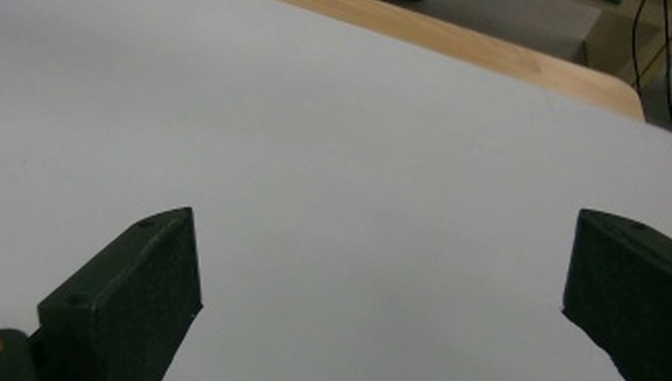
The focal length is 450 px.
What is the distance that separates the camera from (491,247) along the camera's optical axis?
0.739 feet

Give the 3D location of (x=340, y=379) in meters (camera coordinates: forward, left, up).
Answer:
(0.171, -0.002, -0.073)

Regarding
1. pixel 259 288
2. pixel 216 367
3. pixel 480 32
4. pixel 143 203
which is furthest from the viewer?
pixel 480 32

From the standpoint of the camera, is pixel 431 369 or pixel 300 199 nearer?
pixel 431 369

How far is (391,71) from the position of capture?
1.040 ft

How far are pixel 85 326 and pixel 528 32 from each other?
1.83 m

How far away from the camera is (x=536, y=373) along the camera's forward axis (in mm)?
185

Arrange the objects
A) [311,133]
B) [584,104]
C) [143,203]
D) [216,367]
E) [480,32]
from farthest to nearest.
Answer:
[480,32]
[584,104]
[311,133]
[143,203]
[216,367]

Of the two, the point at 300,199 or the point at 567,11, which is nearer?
the point at 300,199

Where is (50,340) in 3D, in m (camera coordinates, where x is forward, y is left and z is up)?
(0.064, 0.041, -0.021)

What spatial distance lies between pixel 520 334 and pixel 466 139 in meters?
0.13

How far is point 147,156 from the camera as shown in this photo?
23.2 cm

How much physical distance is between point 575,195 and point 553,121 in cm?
7.0

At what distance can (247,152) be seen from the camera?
0.802 feet

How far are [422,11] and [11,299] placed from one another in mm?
1646

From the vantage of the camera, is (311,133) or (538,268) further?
(311,133)

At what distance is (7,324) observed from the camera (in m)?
0.17

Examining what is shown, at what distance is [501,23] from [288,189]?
165.4 centimetres

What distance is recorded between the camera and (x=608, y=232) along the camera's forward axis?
8.6cm

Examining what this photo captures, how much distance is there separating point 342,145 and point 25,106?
171mm

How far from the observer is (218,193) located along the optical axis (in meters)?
0.22

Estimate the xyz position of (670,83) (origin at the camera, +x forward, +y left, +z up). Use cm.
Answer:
(125.3, -94.7, 30.1)

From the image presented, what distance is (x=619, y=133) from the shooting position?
1.016ft
